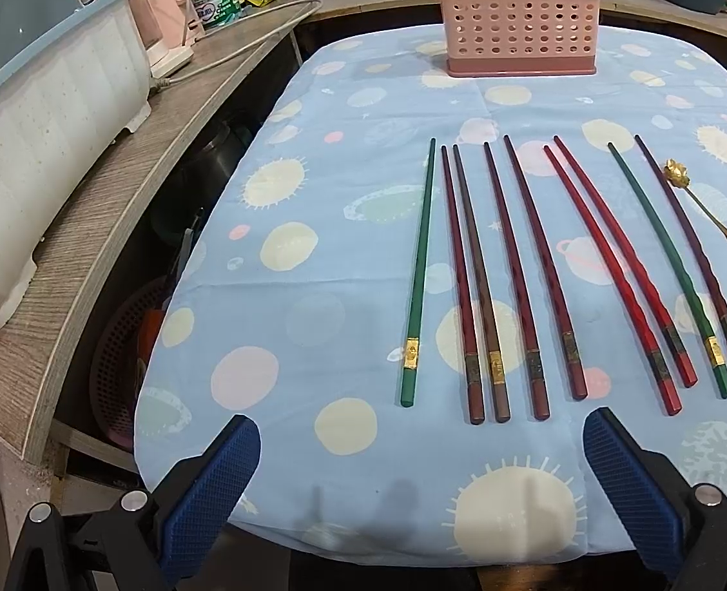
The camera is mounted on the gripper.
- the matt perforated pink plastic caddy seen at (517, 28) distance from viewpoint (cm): 34
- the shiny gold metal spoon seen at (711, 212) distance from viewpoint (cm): 22
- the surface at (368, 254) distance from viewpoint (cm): 28
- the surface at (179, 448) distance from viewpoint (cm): 23
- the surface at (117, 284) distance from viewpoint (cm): 61
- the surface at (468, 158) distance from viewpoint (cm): 31
